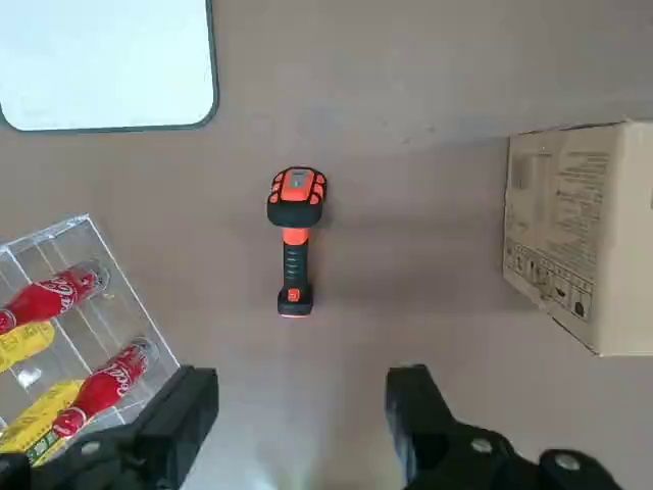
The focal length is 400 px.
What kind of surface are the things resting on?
A smooth, plain greyish-beige surface
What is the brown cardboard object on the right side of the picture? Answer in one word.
Box
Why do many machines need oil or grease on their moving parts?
Lubrication reduces friction, which cuts down on wear and heat.
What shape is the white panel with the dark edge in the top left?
It looks like a rectangle with rounded corners, partly cut off by the edge of the photo.
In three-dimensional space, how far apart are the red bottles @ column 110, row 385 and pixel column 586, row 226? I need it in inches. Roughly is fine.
~23 in.
